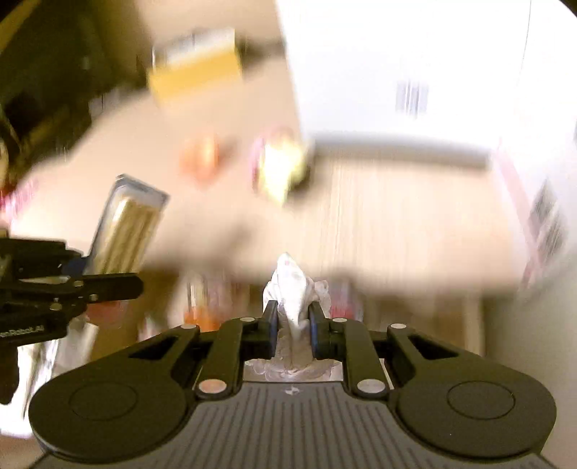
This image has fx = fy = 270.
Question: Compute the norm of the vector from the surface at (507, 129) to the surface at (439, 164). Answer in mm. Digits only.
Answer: 85

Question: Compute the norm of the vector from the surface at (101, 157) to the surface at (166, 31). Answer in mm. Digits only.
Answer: 428

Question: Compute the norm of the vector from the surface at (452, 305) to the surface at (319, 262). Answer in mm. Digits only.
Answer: 112

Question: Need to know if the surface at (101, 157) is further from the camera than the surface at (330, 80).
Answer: yes

